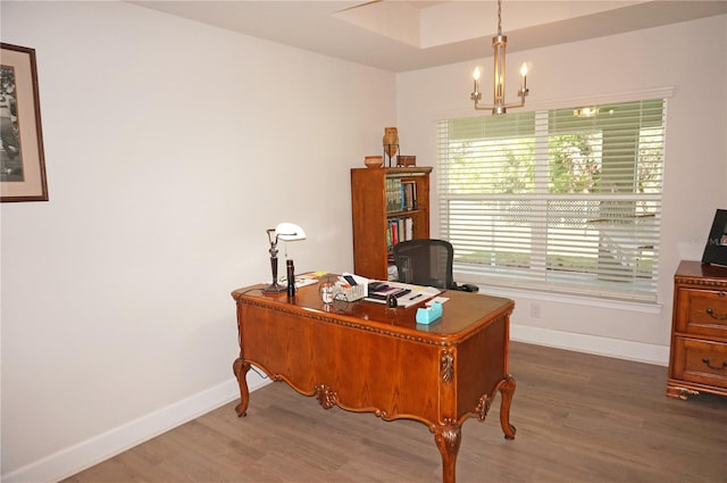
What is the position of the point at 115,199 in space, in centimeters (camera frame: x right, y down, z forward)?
(-139, -24, 268)

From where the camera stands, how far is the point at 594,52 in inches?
148

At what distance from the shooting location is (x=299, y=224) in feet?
12.7

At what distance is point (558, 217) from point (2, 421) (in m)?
4.02

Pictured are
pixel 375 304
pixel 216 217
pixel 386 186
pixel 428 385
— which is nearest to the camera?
pixel 428 385

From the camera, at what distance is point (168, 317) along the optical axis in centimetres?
300

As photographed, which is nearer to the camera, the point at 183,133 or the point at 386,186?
the point at 183,133

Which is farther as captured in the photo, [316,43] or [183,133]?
[316,43]

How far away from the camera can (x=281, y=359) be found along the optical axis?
113 inches

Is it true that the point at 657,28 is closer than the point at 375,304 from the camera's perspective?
No

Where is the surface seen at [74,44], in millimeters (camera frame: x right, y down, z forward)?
(-1502, -1021, 2479)

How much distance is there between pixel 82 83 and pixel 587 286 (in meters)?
3.92

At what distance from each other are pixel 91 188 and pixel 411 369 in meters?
1.95

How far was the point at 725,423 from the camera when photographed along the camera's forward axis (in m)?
2.85

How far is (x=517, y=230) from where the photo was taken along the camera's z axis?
436 cm

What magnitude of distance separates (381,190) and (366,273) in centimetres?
77

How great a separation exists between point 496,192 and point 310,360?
2.59 metres

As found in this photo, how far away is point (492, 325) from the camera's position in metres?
2.49

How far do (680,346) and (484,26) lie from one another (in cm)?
262

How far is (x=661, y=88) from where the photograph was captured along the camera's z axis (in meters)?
3.54

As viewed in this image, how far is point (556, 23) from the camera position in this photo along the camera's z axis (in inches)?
131

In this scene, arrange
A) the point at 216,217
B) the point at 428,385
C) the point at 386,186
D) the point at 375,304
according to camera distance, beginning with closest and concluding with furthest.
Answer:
1. the point at 428,385
2. the point at 375,304
3. the point at 216,217
4. the point at 386,186

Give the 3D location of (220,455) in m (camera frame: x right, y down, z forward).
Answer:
(-0.80, 1.20, 2.69)
